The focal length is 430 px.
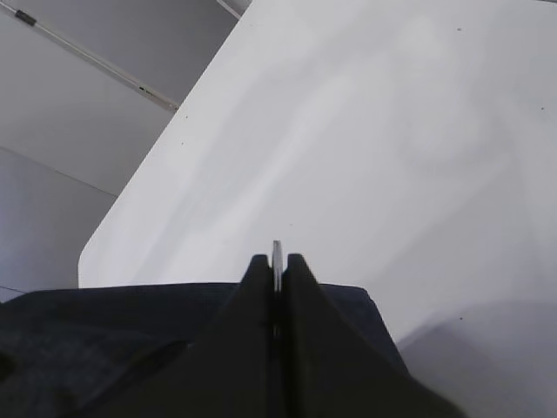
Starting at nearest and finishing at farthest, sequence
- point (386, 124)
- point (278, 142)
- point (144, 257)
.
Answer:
point (386, 124) < point (278, 142) < point (144, 257)

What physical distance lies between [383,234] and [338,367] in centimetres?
25.1

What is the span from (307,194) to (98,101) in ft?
4.102

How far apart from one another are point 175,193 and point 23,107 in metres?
1.051

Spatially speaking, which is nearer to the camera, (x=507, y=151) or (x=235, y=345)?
(x=235, y=345)

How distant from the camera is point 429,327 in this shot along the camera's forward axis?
25.9cm

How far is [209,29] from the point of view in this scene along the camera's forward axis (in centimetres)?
147.1

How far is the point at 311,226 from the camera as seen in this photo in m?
0.369

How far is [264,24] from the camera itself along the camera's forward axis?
620 mm

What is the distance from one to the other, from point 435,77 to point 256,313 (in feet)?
0.994

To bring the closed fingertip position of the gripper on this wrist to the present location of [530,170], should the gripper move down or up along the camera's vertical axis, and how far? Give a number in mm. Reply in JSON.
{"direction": "up", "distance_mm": 39}

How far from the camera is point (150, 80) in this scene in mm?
1450

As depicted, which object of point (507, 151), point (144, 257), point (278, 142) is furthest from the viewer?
point (144, 257)

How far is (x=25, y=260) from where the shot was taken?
58.70 inches

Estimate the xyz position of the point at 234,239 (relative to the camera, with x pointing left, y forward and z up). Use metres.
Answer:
(0.048, 0.446, -0.049)

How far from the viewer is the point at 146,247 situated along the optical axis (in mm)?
601

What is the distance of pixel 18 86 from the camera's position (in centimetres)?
133.2

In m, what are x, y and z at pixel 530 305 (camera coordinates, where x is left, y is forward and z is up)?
(-0.131, 0.225, -0.059)

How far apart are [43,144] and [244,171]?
124.9cm

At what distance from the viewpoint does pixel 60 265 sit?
1.564 meters

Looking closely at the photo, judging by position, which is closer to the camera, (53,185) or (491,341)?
(491,341)

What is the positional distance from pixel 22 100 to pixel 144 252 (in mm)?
1049

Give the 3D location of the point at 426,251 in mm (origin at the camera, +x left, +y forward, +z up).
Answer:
(-95, 280, -38)

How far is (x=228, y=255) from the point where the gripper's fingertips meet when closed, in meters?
0.328

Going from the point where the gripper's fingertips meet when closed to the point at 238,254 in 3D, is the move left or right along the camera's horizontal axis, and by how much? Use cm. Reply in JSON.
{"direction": "left", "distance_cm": 4.2}

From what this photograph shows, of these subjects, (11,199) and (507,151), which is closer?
(507,151)

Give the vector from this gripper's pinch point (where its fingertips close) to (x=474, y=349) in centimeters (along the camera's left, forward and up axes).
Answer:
(-10.7, 11.5, -6.0)
